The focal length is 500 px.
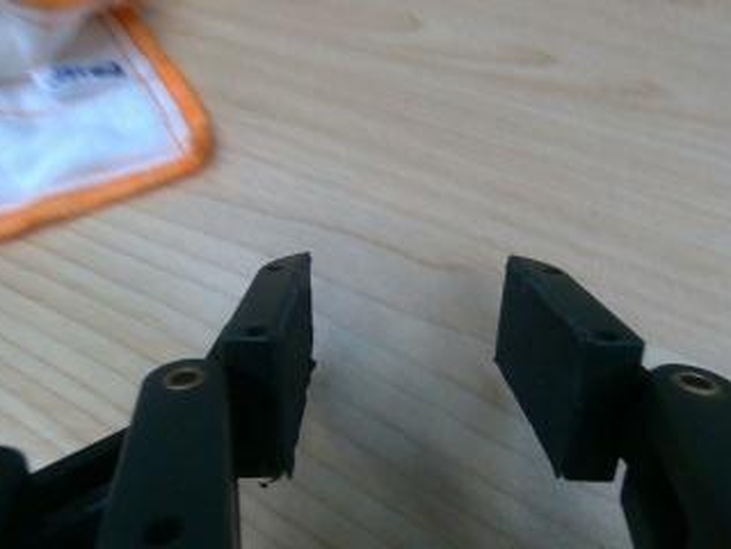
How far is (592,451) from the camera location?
0.073m

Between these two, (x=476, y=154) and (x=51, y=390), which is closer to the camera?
(x=51, y=390)

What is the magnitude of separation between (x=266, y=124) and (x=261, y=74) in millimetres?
25

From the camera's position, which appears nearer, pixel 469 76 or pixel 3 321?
pixel 3 321

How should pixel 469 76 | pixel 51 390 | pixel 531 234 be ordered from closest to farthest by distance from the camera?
pixel 51 390 < pixel 531 234 < pixel 469 76

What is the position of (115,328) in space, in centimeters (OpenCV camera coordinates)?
(-6.0, 1.3, 11.9)

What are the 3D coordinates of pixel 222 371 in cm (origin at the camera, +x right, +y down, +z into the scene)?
(-2.0, 1.3, 6.8)

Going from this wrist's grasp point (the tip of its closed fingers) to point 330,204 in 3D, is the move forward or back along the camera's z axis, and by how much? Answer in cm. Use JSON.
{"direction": "forward", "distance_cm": 2.6}

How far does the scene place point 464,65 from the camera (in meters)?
0.170

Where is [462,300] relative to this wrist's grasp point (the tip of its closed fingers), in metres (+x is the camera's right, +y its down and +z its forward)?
(0.017, 0.000, 0.011)

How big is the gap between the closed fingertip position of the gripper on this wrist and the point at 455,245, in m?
0.029

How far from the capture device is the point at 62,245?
0.131 meters

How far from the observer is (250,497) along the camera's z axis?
0.100 m

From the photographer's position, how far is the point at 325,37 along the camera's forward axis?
177 mm

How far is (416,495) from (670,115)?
0.462ft

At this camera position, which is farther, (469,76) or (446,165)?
(469,76)

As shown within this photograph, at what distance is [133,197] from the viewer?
13.9cm

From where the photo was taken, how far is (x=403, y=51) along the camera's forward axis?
174 mm

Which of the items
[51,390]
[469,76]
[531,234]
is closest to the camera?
[51,390]

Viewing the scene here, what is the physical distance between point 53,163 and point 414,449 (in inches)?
5.10

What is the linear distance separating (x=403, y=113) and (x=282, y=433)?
11.6 cm

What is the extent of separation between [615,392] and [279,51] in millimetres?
154

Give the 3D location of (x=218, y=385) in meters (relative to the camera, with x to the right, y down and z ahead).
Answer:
(-0.019, 0.015, 0.065)

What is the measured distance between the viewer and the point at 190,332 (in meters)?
0.118

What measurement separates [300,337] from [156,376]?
1.01 inches

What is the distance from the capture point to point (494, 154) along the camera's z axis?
0.488 ft

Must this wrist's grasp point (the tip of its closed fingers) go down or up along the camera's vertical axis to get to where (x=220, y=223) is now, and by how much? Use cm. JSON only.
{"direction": "up", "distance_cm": 2.0}
